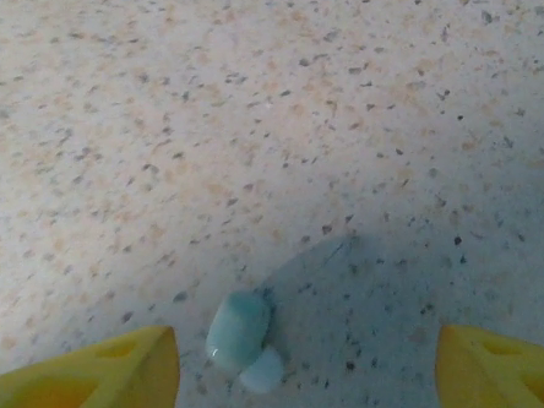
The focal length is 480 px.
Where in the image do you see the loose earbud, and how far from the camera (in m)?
(239,331), 0.130 m

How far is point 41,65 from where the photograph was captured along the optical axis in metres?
0.173

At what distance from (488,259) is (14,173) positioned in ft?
0.513

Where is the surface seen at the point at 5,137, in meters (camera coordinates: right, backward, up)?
(-0.094, -0.173, 0.024)

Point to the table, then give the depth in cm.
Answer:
(273, 58), 15.1 cm

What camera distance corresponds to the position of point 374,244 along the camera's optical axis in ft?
0.448

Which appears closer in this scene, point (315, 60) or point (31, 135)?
point (315, 60)

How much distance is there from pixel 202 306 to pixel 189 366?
1.8 cm

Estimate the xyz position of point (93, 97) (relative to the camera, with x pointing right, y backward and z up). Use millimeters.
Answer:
(-61, -166, 37)

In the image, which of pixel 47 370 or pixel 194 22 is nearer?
pixel 47 370

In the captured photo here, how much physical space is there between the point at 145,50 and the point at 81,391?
121 millimetres

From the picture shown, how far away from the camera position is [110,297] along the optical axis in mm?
156

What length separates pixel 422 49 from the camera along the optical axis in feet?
0.455

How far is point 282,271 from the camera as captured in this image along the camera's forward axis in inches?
5.61

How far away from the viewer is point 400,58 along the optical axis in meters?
0.140

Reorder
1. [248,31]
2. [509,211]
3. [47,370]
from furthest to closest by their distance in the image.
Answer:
[248,31] → [509,211] → [47,370]

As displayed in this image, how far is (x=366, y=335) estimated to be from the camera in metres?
0.134

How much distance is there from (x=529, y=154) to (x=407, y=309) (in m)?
0.055

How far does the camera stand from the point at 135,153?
0.159 meters
